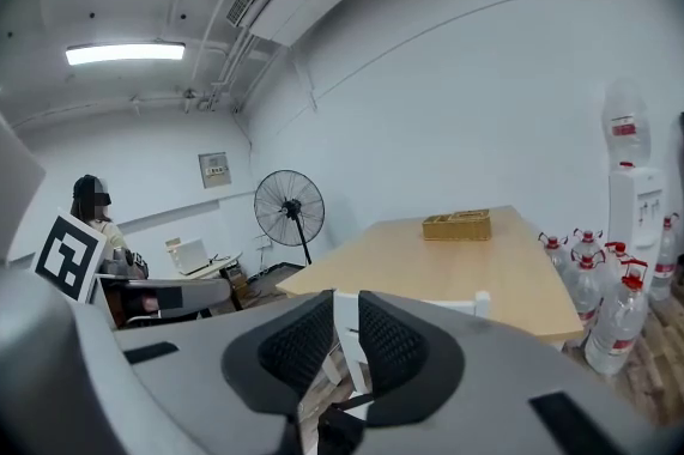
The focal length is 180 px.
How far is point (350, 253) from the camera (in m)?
1.019
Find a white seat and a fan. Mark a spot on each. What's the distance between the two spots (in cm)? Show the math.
White seat: at (345, 302), depth ≈ 45.4 cm
Fan: at (289, 198), depth ≈ 197.9 cm
Gap across the image ≈ 69.7 cm
Depth gap = 197.9 - 45.4 = 152.5 cm
Total distance = sqrt(gap across the image^2 + depth gap^2) = sqrt(69.7^2 + 152.5^2) = 167.7 cm
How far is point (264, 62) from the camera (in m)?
2.366
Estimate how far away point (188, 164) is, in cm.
256.2
